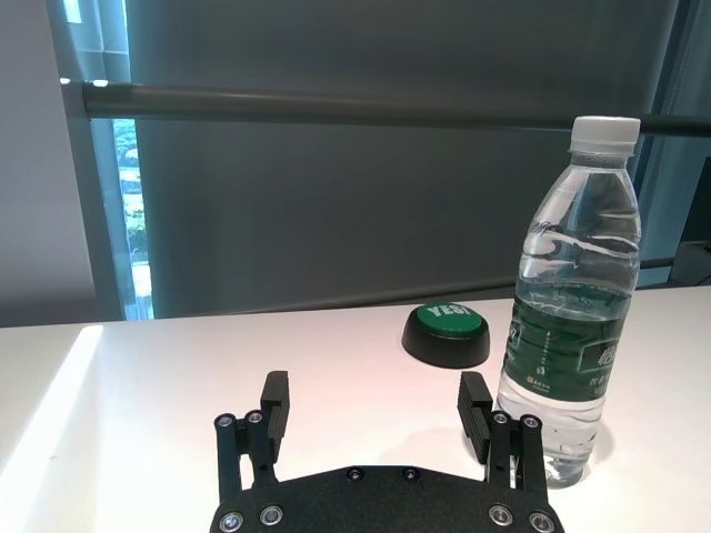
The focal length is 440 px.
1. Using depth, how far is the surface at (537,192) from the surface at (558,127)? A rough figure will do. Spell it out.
three hundred millimetres
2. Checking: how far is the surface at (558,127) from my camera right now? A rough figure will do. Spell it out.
eight hundred ninety-four millimetres
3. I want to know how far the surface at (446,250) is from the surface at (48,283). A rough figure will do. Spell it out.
eight hundred seventy-one millimetres
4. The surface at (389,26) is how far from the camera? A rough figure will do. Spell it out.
eight hundred ninety-nine millimetres
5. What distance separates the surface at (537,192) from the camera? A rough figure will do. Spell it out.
one thousand one hundred seventy-one millimetres
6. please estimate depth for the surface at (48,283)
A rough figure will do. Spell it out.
four hundred eighty-two millimetres
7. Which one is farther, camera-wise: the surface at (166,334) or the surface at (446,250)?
the surface at (446,250)
